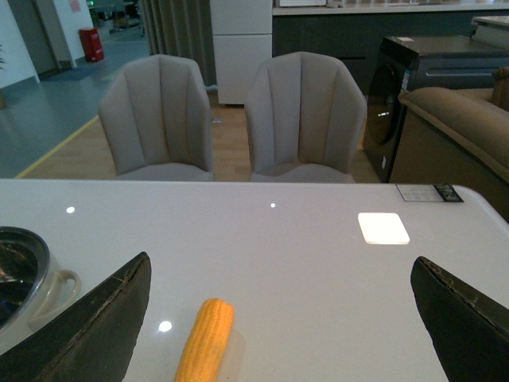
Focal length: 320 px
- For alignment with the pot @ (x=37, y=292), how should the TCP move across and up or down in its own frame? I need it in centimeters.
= 25.4 to the left / 20.4 down
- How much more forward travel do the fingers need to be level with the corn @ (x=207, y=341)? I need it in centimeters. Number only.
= 16.7
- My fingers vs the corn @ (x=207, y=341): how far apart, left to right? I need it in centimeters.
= 6.6 to the left
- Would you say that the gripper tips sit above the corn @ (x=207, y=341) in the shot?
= yes
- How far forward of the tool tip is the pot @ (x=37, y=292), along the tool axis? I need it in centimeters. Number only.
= 17.5
